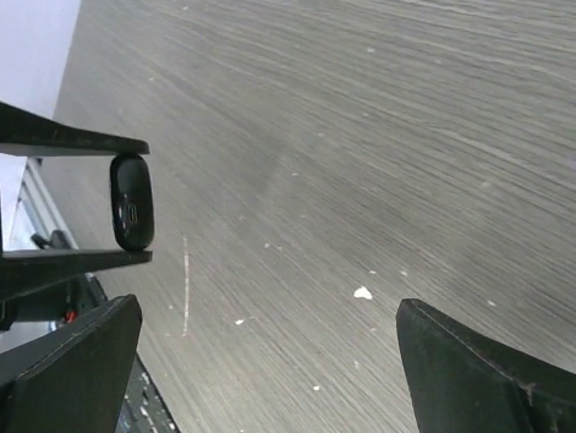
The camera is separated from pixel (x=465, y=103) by 0.223 m.
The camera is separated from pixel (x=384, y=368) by 0.236 m.
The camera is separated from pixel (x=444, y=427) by 0.108 m.
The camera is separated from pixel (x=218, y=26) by 0.381 m.
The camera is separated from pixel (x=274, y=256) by 0.305 m.
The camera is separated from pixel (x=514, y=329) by 0.194 m.
